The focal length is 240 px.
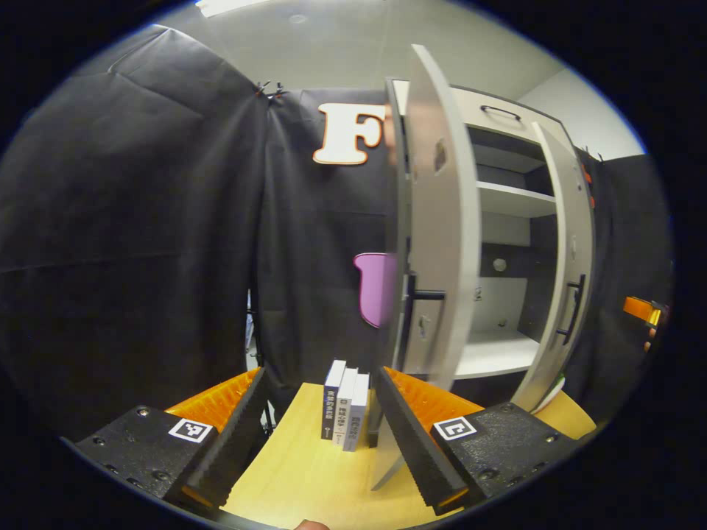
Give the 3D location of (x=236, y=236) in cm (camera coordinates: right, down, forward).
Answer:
(-30.8, -8.7, 56.2)

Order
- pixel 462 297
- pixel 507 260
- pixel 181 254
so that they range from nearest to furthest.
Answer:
pixel 462 297 < pixel 181 254 < pixel 507 260

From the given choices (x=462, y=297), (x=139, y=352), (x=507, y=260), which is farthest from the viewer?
(x=507, y=260)

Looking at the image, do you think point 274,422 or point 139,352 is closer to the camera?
point 139,352

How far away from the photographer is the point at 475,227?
0.489ft

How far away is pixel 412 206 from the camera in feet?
1.188

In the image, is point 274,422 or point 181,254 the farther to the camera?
point 274,422

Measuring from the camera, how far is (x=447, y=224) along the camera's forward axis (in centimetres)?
18.9

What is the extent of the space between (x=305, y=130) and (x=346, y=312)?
73.0 centimetres

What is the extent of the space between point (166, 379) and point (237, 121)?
2.503 feet

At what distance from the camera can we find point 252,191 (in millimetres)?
621

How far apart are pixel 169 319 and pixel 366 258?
0.576m

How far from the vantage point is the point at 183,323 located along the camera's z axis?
0.373 metres

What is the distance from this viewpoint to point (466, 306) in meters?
0.156

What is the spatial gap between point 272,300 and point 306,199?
0.385 m

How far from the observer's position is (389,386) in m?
0.117

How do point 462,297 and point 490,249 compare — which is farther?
point 490,249

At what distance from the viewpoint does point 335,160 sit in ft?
2.245

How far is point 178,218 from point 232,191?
0.203 meters

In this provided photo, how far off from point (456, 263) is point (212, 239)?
50.3 cm

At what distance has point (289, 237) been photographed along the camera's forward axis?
0.725 meters

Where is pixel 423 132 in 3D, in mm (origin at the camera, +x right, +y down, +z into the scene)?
(93, -184, 238)

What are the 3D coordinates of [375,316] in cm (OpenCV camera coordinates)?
(7.4, 19.3, 75.7)
